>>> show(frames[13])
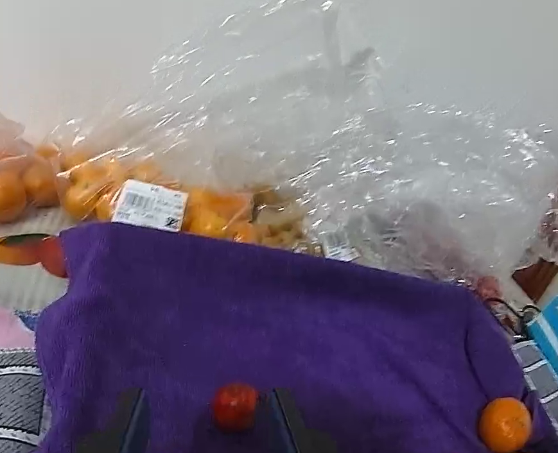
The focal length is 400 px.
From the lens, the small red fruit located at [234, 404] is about 0.172 m away.
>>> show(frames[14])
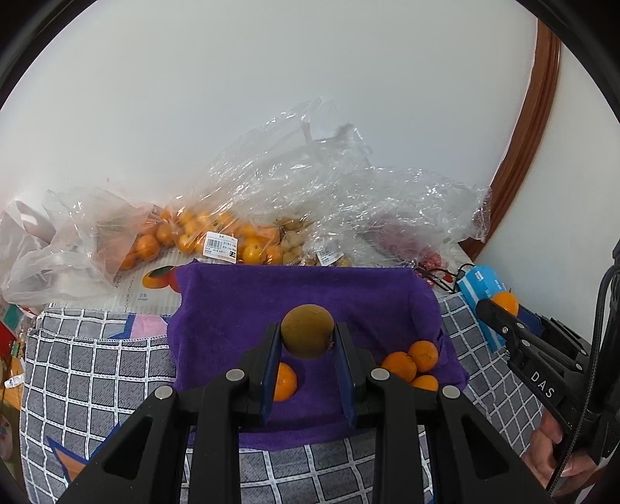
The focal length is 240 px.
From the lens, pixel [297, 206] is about 0.347 m away.
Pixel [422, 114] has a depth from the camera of 0.329 m.
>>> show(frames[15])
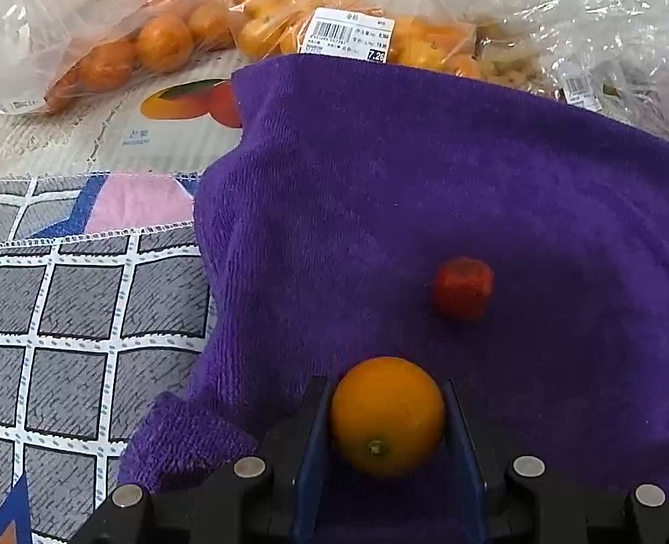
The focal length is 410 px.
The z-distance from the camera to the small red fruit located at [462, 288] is 0.141 m.
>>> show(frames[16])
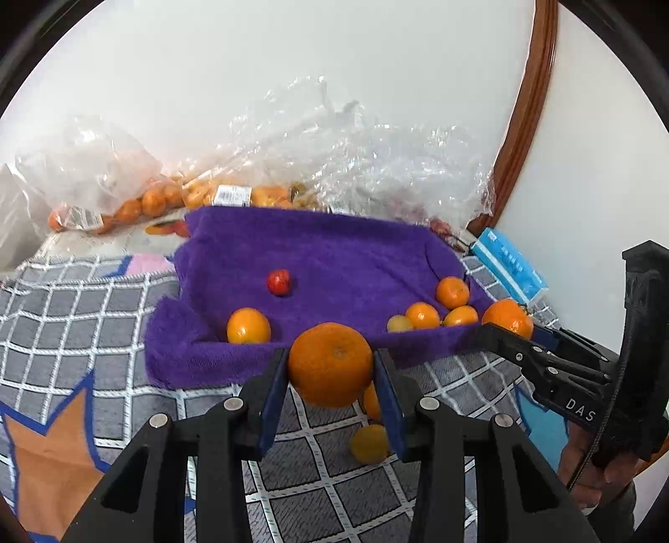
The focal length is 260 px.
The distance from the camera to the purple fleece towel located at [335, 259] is 0.312 m.
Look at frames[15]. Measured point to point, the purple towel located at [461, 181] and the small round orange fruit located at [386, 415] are 0.138 m apart.
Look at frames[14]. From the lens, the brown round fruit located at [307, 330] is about 0.110 m away.
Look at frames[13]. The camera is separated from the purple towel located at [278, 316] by 0.270 m.
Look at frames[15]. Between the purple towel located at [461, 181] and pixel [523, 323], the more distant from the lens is the purple towel located at [461, 181].
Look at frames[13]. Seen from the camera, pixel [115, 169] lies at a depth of 0.297 m.
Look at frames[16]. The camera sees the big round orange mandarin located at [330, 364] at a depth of 0.102 m.
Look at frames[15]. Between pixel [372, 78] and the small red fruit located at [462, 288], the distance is 0.116 m.
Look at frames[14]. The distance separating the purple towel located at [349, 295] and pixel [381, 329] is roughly 0.069 m.
